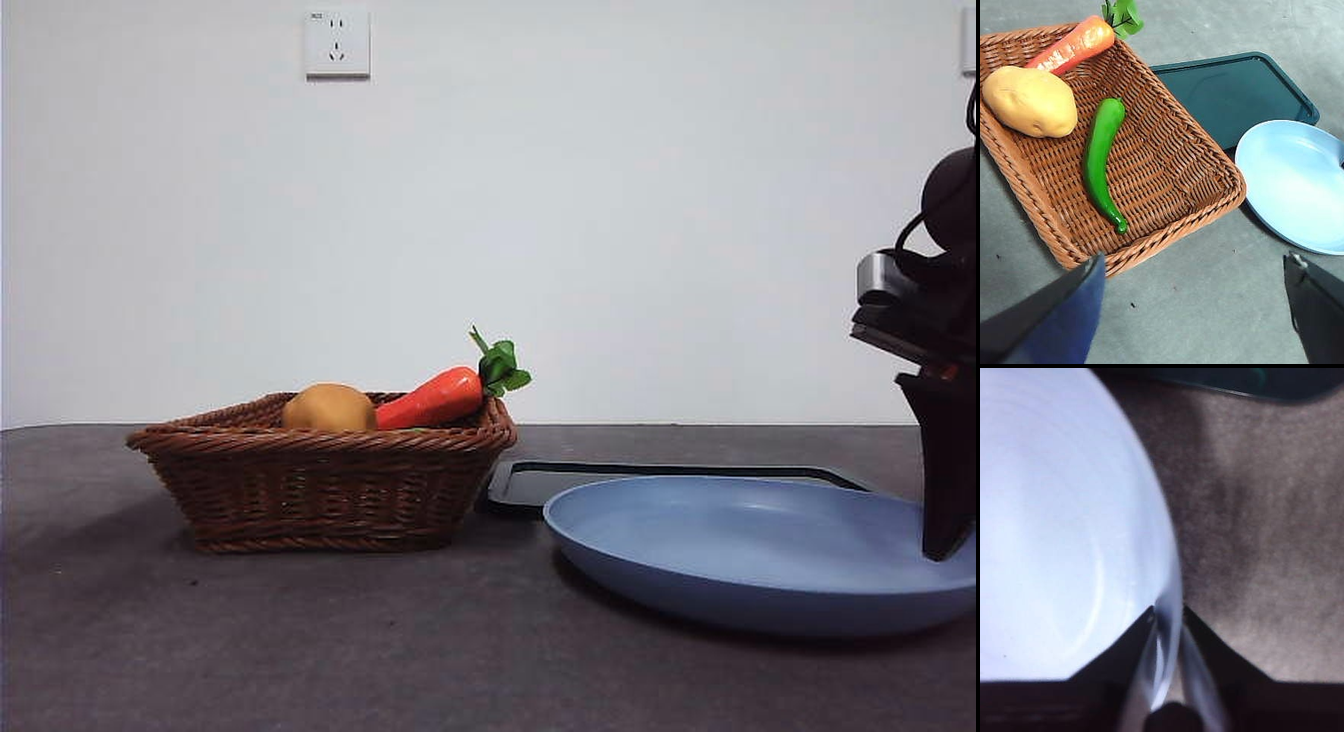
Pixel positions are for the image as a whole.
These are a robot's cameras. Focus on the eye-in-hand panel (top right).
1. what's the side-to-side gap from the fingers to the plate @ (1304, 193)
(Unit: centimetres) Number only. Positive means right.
13.6
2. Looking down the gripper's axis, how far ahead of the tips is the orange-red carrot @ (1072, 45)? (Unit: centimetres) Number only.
35.4
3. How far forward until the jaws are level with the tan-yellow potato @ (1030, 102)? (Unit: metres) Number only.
0.263
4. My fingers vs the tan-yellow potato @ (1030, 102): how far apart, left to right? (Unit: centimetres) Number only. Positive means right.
-15.3
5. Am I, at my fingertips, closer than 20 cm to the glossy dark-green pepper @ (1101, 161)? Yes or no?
No.
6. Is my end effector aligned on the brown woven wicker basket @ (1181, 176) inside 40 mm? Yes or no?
No.
